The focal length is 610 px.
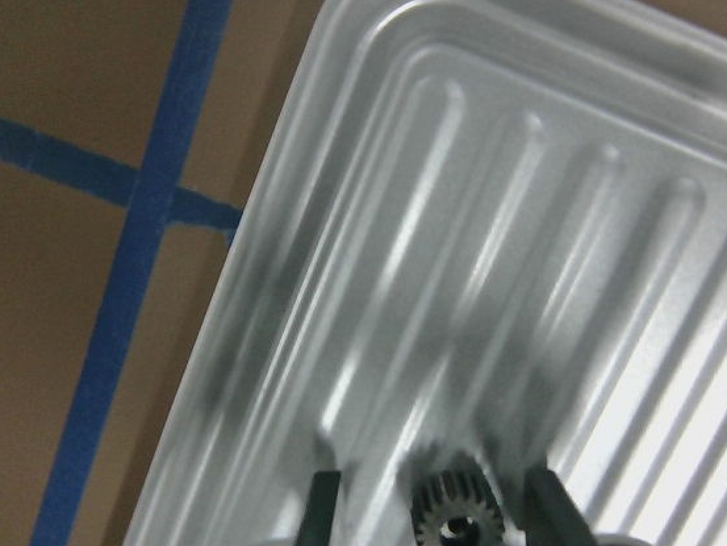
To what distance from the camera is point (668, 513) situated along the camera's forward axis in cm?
15.0

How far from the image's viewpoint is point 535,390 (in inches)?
5.86

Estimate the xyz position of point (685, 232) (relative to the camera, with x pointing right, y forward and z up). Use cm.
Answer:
(7.5, 14.1, 1.0)

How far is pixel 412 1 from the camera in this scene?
0.450ft

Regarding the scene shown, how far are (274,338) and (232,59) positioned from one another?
6.7cm

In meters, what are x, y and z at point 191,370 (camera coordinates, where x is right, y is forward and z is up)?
(-0.042, 0.150, -0.024)

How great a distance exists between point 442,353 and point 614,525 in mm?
63

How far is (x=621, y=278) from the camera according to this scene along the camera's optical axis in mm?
143

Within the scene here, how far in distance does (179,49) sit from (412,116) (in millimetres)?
56

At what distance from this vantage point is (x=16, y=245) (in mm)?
155

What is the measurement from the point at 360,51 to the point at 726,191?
90 millimetres

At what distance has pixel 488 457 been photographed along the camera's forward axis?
0.499ft

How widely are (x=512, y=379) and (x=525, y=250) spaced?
32mm

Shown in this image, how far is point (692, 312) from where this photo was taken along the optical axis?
5.63 inches

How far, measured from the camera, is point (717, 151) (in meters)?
0.138

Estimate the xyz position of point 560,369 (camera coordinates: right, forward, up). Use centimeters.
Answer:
(4.8, 14.8, -2.4)

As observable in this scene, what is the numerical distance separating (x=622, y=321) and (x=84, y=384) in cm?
13.6

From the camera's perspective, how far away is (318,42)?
0.134 m
